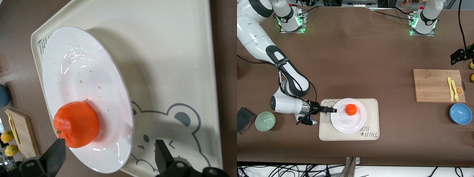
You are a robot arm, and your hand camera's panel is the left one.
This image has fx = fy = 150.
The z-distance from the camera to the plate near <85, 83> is 0.255 m.
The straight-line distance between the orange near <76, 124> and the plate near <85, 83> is 0.069 m.
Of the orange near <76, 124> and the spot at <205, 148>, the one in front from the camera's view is the spot at <205, 148>.
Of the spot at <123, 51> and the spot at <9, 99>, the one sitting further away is the spot at <9, 99>.
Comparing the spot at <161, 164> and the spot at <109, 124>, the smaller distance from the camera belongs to the spot at <161, 164>.
